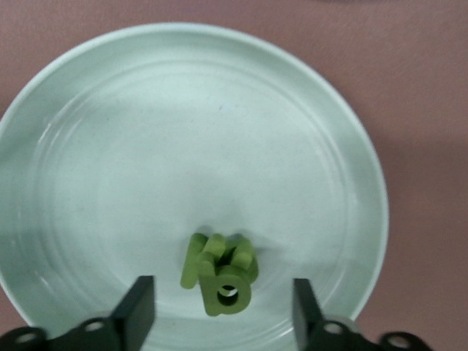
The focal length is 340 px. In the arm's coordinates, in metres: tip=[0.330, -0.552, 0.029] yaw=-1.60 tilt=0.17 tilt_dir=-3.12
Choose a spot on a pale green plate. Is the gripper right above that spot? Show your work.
Pale green plate: pixel (160, 133)
Where the gripper would land: (223, 302)
Error right in the picture ≈ -0.030 m
Error up in the picture ≈ 0.078 m
Picture right, in the arm's axes = (cos(yaw), sin(yaw)) = (cos(-1.60), sin(-1.60)) = (-0.029, -1.000)
Picture up, in the arm's axes = (-sin(yaw), cos(yaw)) = (1.000, -0.029)
Move = error right × picture right + error up × picture up = -0.030 × (-0.029, -1.000) + 0.078 × (1.000, -0.029) = (0.079, 0.028) m
New position = tip + move = (0.330, -0.552) + (0.079, 0.028) = (0.409, -0.524) m
Distance to move = √(0.079² + 0.028²) = 0.084 m
Lined up (within 0.02 m)? 0.084 ≥ 0.02, so no
